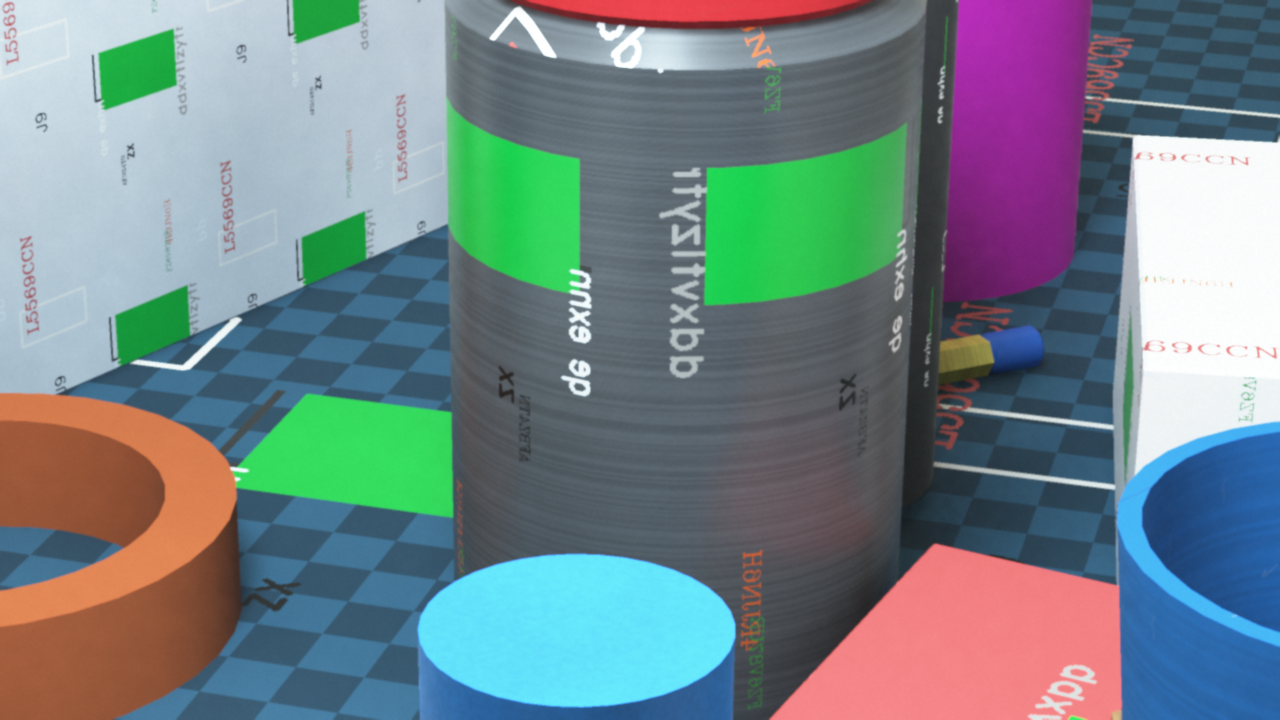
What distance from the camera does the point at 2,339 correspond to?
65.9cm

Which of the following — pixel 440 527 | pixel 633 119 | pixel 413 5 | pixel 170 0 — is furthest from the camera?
pixel 413 5

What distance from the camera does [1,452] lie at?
611mm

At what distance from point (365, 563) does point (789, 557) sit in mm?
121

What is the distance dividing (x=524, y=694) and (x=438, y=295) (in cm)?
46.6

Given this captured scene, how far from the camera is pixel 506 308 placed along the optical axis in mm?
505

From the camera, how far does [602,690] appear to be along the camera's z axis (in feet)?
0.897

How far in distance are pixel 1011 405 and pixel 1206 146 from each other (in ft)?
0.242

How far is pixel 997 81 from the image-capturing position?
0.714 m

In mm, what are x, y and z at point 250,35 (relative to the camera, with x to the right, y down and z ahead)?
(-91, -75, 699)

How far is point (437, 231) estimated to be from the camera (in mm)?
774

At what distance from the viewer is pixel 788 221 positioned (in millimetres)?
489

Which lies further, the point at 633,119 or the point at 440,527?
the point at 440,527

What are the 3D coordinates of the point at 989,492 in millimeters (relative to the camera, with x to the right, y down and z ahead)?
(74, 28, 637)

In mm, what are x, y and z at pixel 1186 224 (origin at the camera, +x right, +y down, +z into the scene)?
(110, -27, 606)

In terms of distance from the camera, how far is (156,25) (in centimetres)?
67.3

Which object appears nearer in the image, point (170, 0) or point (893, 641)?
point (893, 641)

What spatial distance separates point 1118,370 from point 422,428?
0.153 m

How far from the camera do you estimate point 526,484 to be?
0.515 metres

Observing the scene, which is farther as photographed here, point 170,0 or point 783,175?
point 170,0

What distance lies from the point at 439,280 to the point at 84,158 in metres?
0.110

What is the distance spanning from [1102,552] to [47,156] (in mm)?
243

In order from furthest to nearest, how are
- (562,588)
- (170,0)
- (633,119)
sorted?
(170,0)
(633,119)
(562,588)
